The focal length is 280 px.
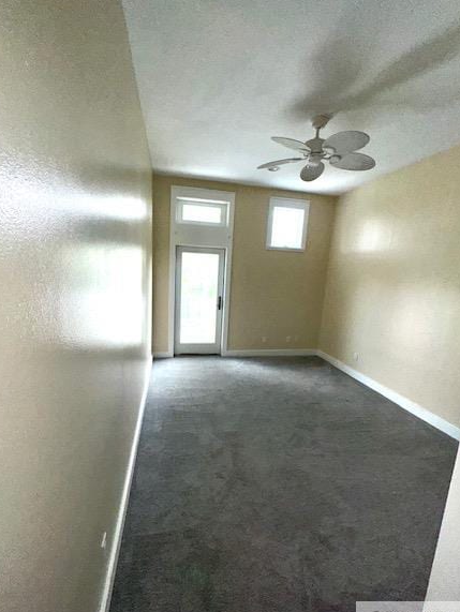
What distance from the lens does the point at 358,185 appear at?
4.38 meters

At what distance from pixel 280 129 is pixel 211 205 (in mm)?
2019

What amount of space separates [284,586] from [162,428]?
5.29 feet

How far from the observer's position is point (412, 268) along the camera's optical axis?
3.39 metres

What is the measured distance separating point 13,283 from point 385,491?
8.47 feet

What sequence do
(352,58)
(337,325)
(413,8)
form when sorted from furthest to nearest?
1. (337,325)
2. (352,58)
3. (413,8)

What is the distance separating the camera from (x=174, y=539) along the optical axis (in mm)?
1540

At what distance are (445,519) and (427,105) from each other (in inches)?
110

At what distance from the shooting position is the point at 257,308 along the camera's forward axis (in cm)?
496

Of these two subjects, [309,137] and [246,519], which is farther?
[309,137]

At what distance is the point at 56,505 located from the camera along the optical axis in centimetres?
68

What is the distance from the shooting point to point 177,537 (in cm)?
155

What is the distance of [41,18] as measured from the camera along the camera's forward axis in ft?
1.97

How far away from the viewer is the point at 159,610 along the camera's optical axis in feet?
3.98

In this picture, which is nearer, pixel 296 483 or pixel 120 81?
pixel 120 81

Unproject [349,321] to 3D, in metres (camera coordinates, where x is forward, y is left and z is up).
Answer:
(4.52, -1.89, -0.26)

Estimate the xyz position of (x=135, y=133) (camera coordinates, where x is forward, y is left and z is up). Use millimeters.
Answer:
(2085, 683, 1236)

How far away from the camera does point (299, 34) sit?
1668 millimetres

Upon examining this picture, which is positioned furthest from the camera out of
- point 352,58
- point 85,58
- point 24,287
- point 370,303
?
point 370,303

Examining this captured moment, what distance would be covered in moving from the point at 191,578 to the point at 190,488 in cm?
59

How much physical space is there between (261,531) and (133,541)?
2.43 feet

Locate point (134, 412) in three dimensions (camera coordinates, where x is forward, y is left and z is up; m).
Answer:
(2.21, 0.77, -0.86)

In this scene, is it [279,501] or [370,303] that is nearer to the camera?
[279,501]
